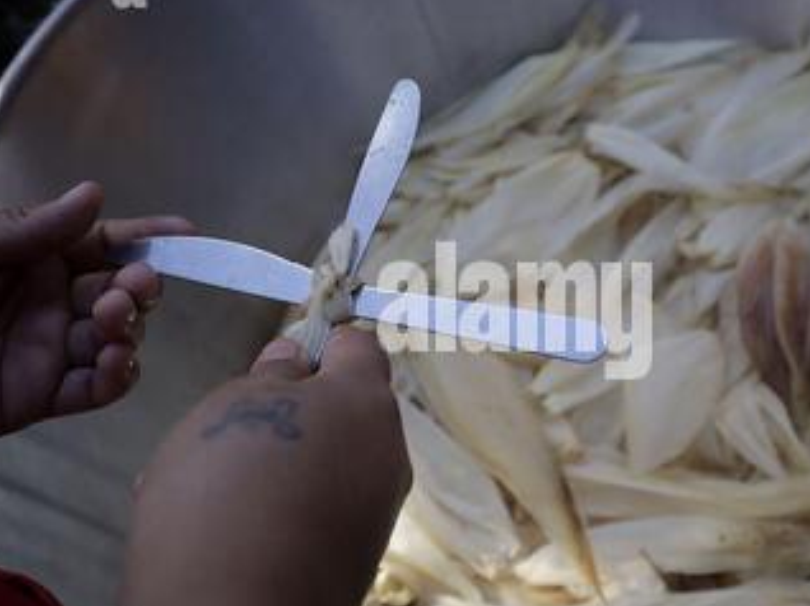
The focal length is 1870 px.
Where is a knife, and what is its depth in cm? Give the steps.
Pixel: (370, 299)
Edges: (115, 248), (604, 334)
Span in pixels = sqrt((604 - 115)**2 + (334 - 248)**2) = 497 px
Actual span ~ 20.5 cm
Depth = focal length * actual span / span in pixels = 1870 * 20.5 / 497 = 77.1 cm
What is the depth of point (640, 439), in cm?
102.8
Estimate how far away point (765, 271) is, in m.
1.062
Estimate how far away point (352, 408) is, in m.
0.730
